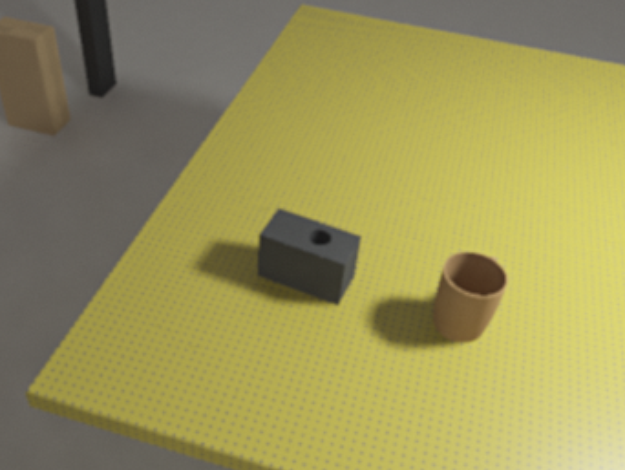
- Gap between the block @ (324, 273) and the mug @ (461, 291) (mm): 109
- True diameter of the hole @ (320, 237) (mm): 30
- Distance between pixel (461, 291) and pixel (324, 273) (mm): 170
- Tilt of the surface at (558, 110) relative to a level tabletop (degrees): 0
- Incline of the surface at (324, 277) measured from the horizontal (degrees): 90
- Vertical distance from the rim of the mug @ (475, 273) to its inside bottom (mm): 86
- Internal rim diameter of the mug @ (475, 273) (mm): 73
